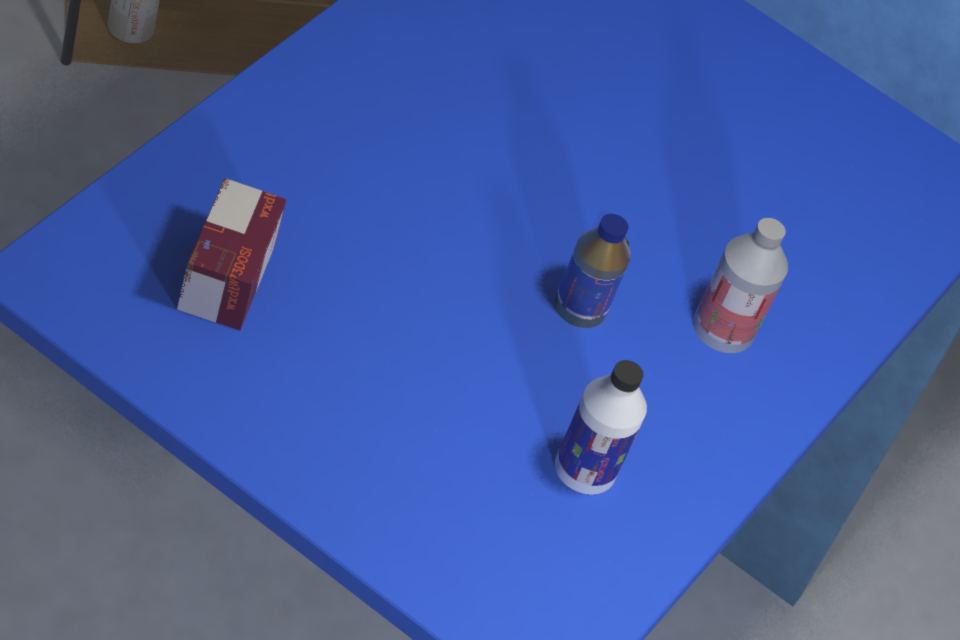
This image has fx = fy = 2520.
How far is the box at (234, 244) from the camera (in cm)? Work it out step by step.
Physical size ≈ 14.5 cm
Edges: (205, 318), (257, 189)
Apparent size = sqrt((257 - 205)^2 + (318 - 189)^2) = 139 px
Distance = focal length * physical size / apparent size = 2520 * 14.5 / 139 = 262.9 cm
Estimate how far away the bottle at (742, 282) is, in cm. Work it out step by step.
Physical size ≈ 6.8 cm
Edges: (715, 269), (773, 298)
Apparent size = sqrt((773 - 715)^2 + (298 - 269)^2) = 65 px
Distance = focal length * physical size / apparent size = 2520 * 6.8 / 65 = 263.6 cm
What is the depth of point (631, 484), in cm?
257.3
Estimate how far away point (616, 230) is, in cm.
260.5
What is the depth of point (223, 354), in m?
2.557
